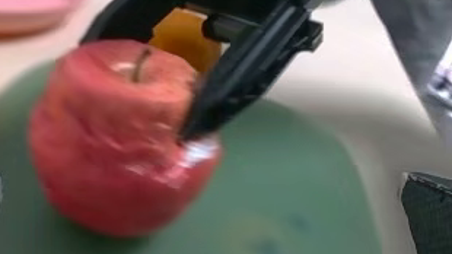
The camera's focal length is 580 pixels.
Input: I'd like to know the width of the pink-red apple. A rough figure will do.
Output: 8 centimeters
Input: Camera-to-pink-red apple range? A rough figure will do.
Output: 22 centimeters
